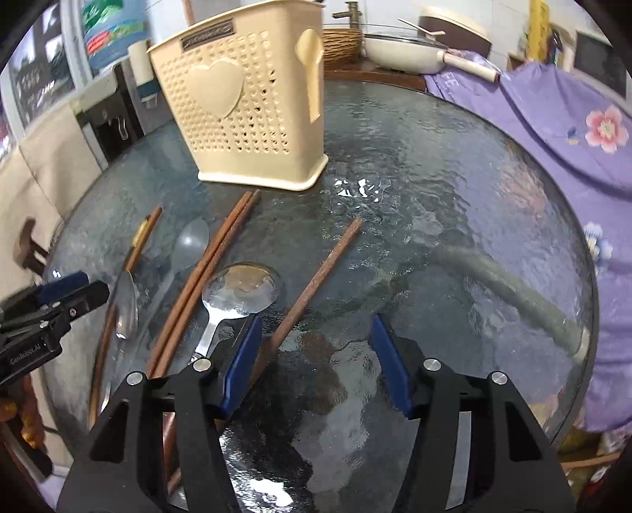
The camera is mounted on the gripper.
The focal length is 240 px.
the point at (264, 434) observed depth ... 0.096 metres
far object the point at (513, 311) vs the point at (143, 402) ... the point at (513, 311)
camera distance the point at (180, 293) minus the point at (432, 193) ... -0.046 metres
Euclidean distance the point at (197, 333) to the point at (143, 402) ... 0.085 metres
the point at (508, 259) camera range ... 0.148 metres
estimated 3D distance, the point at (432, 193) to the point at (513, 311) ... 0.123 metres
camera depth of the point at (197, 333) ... 0.133 metres
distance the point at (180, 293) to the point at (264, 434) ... 0.109 metres
